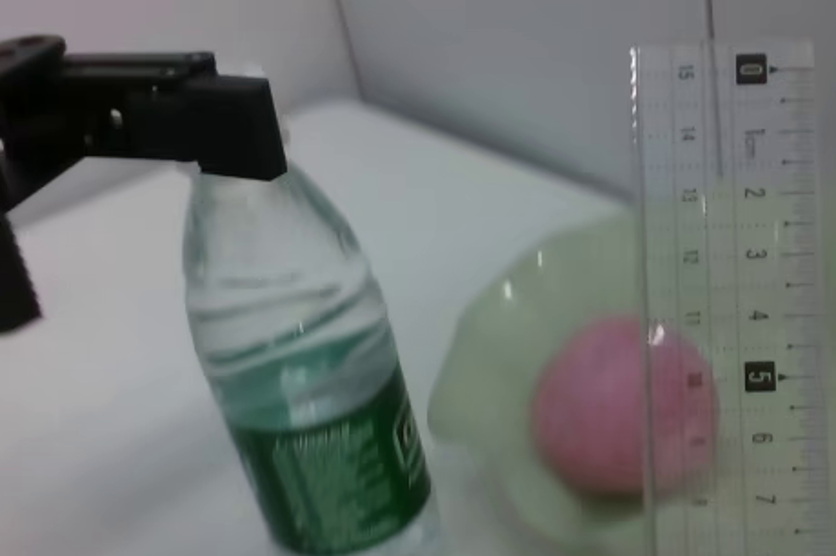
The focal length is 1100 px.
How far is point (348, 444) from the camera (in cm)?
34.0
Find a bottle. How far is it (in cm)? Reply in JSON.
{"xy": [286, 304], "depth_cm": 32.1}
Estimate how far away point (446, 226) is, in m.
0.62
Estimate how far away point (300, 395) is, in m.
0.33
